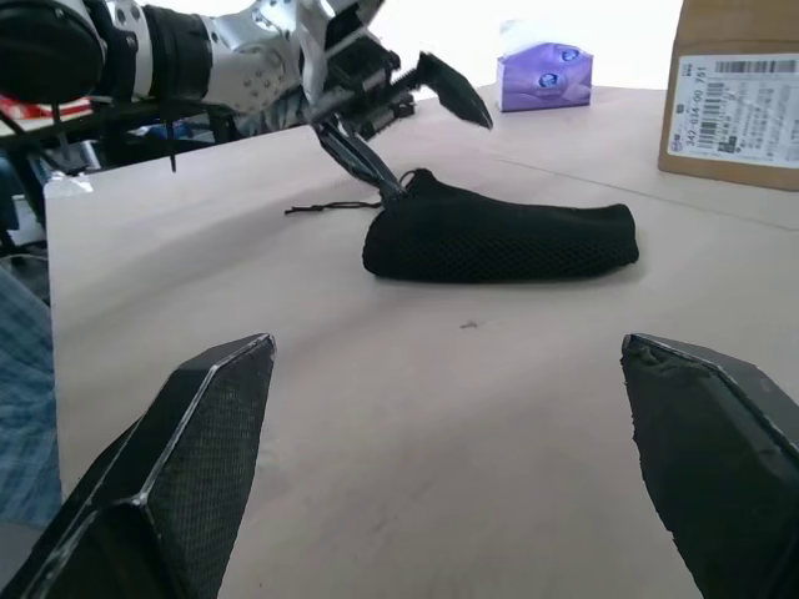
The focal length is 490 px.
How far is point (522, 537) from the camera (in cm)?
13.8
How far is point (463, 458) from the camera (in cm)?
16.9
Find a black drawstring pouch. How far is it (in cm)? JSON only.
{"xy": [431, 243], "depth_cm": 27.2}
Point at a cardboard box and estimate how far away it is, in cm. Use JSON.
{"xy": [730, 124], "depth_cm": 35.0}
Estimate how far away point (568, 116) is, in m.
0.572
